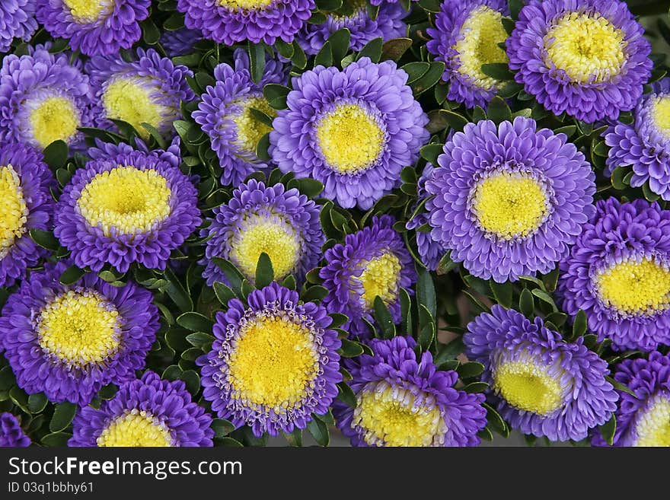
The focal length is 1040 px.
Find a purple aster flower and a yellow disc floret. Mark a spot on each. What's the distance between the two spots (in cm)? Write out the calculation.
Purple aster flower: at (509, 199), depth ≈ 30.8 cm
Yellow disc floret: at (126, 200), depth ≈ 30.8 cm
Difference across the image ≈ 11.4 cm
Depth difference = 30.8 - 30.8 = 0.0 cm
Total distance = √(difference across the image² + depth difference²) = √(11.4² + 0.0²) = 11.4 cm
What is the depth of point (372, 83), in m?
0.311
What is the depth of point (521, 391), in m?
0.314
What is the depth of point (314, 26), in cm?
32.0
